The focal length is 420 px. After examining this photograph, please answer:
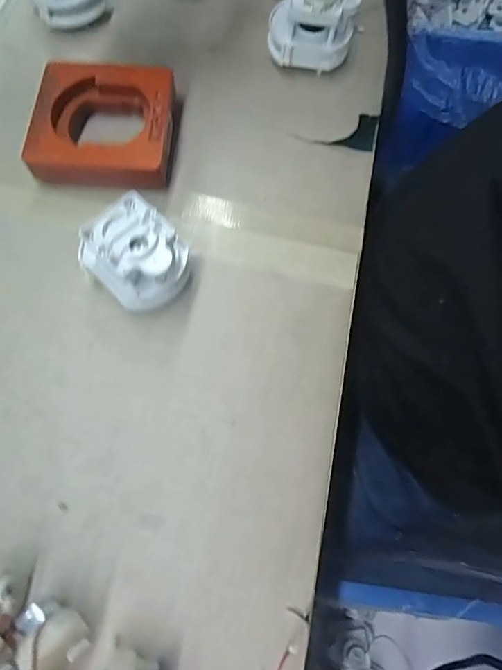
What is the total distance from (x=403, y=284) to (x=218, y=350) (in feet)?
0.466

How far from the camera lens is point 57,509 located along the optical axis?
245mm

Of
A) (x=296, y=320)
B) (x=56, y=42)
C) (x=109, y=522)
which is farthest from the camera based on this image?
(x=56, y=42)

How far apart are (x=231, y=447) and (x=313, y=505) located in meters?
0.059

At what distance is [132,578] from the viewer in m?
0.233

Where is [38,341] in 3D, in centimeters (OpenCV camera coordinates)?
(-14.3, 0.4, 28.0)

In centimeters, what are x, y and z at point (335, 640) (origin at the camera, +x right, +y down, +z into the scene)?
(11.4, 41.3, 56.4)

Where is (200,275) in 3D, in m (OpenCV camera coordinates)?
(-0.036, -0.042, 0.297)

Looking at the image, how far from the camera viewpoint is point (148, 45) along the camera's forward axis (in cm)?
36.8

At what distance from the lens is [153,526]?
0.244 meters

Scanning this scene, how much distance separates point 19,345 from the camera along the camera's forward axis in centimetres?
27.9

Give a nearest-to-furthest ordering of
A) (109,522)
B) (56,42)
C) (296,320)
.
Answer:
(109,522) → (296,320) → (56,42)

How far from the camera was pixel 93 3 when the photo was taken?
36.0 cm

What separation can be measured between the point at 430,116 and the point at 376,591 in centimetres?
75.1

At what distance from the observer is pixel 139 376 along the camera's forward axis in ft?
0.891

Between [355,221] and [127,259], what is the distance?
0.176m

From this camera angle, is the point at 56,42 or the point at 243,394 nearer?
the point at 243,394

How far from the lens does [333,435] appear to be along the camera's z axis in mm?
261

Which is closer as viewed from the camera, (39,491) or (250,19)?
(39,491)

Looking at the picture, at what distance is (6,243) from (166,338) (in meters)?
0.142

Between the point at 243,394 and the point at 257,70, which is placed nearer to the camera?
the point at 243,394

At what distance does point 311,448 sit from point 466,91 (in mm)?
729

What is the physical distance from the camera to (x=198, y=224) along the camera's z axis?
1.030ft
